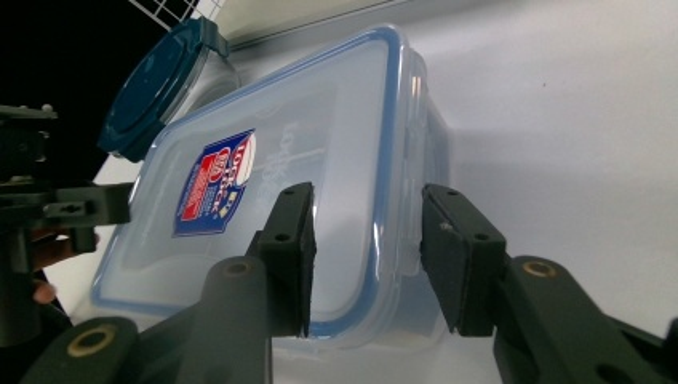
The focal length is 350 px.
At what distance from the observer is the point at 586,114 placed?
143 millimetres

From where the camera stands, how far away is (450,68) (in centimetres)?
19.7

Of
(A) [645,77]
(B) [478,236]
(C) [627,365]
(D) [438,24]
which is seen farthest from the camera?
(D) [438,24]

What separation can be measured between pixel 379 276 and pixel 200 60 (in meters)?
0.264

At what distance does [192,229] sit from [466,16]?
19.6 cm

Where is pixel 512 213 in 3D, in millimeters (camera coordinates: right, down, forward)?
(73, 9, 144)

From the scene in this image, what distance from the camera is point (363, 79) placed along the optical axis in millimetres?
120

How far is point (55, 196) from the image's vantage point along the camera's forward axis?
20.3 centimetres

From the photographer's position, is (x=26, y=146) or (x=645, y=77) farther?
(x=26, y=146)

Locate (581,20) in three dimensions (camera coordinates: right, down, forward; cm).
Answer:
(11.4, -8.0, 16.2)

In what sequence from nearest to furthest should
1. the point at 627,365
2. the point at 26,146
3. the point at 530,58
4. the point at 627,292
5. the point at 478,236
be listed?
the point at 627,365, the point at 478,236, the point at 627,292, the point at 530,58, the point at 26,146

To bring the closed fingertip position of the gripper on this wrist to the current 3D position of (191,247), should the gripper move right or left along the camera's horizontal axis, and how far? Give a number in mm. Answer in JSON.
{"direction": "left", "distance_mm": 80}

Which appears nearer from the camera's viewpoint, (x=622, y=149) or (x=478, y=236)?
(x=478, y=236)

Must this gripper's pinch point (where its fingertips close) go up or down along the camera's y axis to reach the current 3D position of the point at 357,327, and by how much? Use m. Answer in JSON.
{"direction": "down", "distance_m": 0.026}

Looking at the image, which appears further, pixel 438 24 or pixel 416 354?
pixel 438 24

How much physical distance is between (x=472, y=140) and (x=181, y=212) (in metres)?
0.154

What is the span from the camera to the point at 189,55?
11.07 inches

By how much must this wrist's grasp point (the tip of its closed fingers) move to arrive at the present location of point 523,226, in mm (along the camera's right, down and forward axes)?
(66, 8, 28)

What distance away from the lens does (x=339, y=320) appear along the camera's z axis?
86 millimetres

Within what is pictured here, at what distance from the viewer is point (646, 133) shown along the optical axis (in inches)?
5.04

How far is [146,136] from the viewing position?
0.275 m

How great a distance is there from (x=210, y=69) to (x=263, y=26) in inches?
3.54

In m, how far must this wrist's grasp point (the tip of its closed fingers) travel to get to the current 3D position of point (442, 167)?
0.076

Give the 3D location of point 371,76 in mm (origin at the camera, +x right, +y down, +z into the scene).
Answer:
(11, -39, 117)

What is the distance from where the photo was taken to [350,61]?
0.434 feet

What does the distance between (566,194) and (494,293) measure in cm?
9.0

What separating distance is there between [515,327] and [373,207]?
0.043 meters
